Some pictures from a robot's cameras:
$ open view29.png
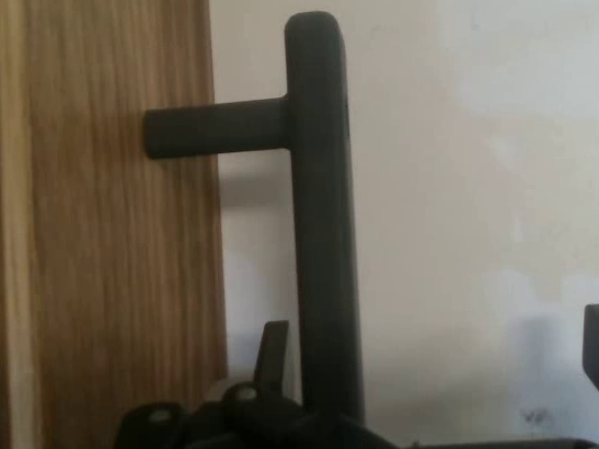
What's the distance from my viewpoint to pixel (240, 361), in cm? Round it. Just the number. 24
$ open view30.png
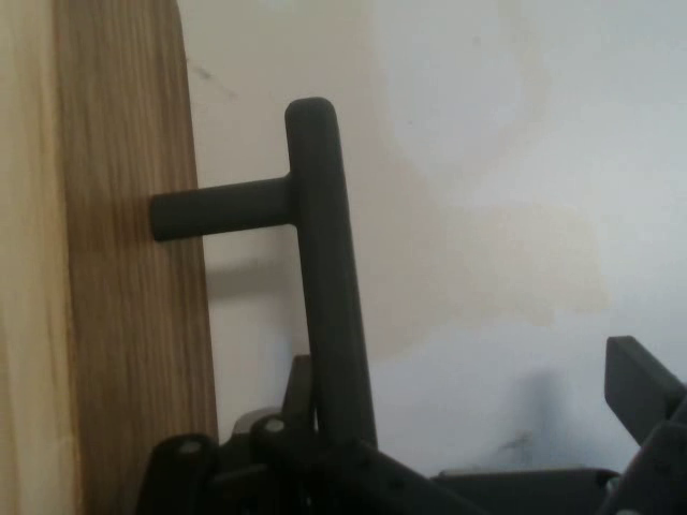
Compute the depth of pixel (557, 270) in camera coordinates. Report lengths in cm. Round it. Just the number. 24
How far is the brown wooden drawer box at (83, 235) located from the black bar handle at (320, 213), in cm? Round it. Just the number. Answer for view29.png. 6
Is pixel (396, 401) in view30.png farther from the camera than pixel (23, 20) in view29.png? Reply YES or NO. YES.
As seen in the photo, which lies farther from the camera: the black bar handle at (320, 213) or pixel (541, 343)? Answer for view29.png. pixel (541, 343)
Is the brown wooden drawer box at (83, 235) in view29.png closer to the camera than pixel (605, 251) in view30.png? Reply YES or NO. YES.
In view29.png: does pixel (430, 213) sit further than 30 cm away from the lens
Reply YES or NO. NO.
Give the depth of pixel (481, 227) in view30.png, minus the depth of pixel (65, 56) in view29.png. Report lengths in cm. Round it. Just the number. 10
